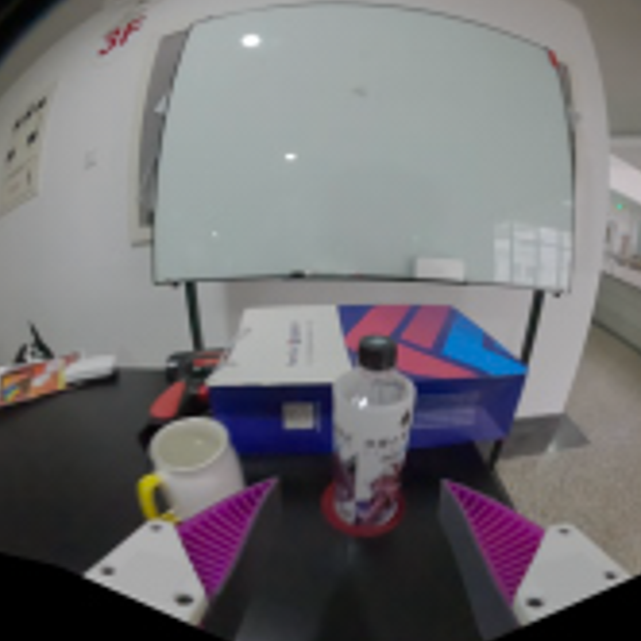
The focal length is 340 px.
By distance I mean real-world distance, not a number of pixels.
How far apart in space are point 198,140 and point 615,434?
252.7cm

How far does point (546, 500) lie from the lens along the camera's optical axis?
1.08 meters

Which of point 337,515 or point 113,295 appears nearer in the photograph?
point 337,515

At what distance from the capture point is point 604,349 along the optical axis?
264.1 centimetres

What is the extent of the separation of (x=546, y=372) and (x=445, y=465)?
4.841 ft

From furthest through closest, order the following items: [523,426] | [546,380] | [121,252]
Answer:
[523,426]
[546,380]
[121,252]

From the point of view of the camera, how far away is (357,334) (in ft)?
1.75

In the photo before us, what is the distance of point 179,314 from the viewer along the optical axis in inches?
53.86

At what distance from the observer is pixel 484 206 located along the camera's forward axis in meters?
0.79

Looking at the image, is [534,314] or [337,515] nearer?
[337,515]

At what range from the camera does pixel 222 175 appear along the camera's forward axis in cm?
79.3

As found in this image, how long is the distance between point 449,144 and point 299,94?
0.41 m

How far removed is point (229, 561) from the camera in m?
0.08

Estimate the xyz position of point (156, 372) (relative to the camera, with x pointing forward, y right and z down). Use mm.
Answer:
(610, -329, 94)

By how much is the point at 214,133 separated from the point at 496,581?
97.0cm

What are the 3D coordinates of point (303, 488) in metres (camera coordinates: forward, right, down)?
(0.349, -0.024, 0.188)

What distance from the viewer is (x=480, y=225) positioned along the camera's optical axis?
0.80 m

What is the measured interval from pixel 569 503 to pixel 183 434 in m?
1.57

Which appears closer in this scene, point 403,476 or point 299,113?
point 403,476

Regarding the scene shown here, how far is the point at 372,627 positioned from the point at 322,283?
1165mm

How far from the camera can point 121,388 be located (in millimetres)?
551

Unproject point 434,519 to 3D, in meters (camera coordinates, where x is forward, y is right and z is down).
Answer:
(0.295, 0.116, 0.207)

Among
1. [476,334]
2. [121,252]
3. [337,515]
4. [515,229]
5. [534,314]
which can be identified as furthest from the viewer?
[121,252]
